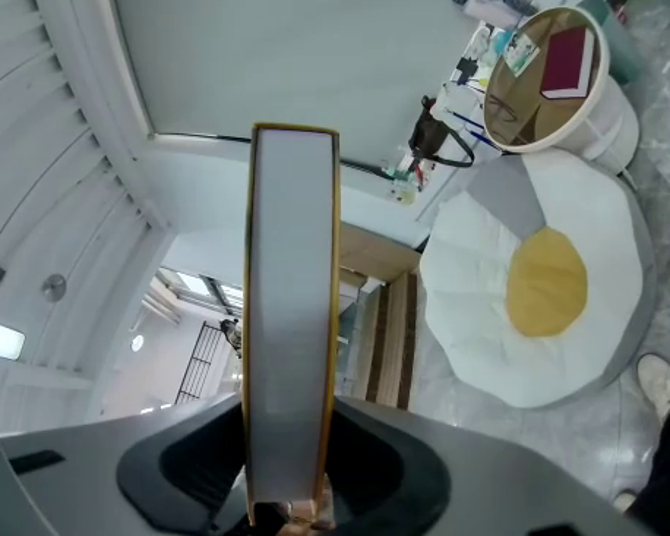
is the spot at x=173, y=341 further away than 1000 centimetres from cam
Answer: No.
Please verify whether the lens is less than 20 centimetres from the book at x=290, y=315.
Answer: Yes.
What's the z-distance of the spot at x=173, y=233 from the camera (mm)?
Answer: 2410 millimetres.
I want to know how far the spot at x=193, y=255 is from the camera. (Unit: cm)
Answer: 303.1 centimetres.
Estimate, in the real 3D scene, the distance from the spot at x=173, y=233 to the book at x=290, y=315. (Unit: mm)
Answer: 3158 millimetres.
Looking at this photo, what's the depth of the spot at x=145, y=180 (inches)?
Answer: 67.2 inches.
